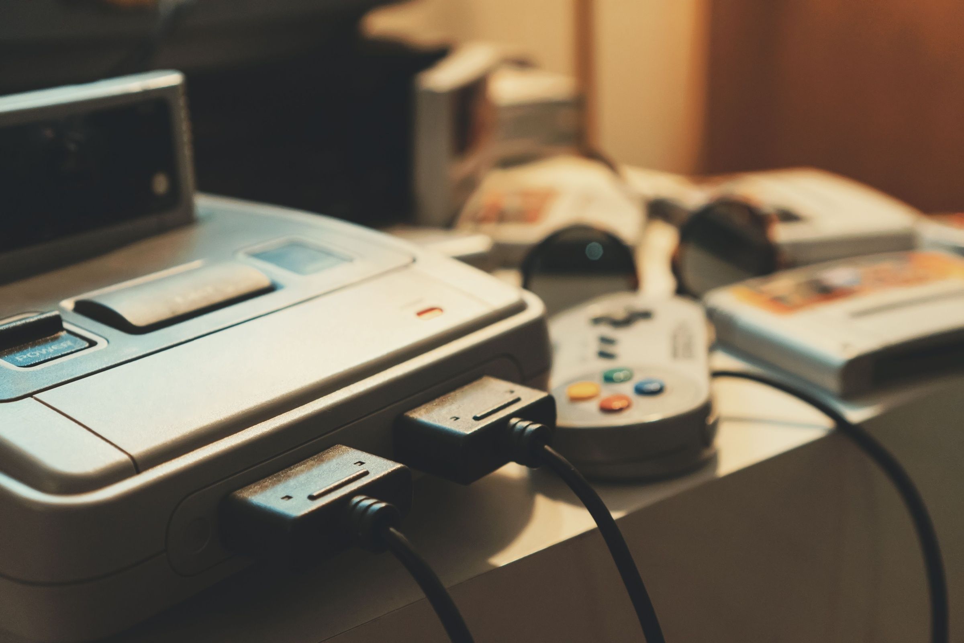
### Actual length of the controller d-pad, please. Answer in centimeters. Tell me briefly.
Around 2.4 centimeters long.

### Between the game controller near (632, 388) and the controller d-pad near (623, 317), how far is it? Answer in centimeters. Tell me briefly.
About 6.4 centimeters, straight-line.

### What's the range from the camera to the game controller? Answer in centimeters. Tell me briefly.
Depth: 46.2 centimeters.

